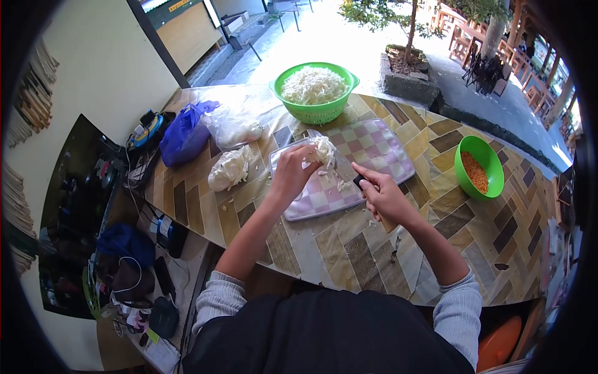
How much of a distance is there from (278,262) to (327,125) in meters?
0.402

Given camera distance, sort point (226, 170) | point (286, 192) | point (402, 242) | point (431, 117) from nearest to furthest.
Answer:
point (286, 192) → point (402, 242) → point (226, 170) → point (431, 117)

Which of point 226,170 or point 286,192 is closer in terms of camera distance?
point 286,192

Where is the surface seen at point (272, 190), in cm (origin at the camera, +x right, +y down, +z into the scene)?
(-4.3, 1.5, 34.5)

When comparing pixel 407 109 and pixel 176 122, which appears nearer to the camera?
pixel 176 122

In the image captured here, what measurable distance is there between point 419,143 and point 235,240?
1.811 ft

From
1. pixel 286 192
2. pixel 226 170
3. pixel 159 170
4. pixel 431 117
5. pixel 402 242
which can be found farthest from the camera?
pixel 159 170

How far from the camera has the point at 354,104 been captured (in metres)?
0.575

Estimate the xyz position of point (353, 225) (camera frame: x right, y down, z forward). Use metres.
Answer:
(0.128, 0.100, 0.417)

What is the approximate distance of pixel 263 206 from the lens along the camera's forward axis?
1.109ft

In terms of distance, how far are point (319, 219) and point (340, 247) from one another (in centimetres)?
8.3

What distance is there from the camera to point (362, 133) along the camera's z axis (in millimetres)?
503

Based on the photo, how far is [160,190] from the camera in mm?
560

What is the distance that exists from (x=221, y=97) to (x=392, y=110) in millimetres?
656

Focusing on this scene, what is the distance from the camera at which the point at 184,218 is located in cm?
49.4

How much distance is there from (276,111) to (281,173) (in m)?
0.358

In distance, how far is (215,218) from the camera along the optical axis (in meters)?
0.479

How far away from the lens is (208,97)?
73.5cm

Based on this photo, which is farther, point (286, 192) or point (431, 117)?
point (431, 117)

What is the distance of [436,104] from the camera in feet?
6.214

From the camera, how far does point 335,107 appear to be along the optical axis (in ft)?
1.510

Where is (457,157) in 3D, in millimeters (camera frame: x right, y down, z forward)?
(425, -66, 373)

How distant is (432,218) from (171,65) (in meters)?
1.332
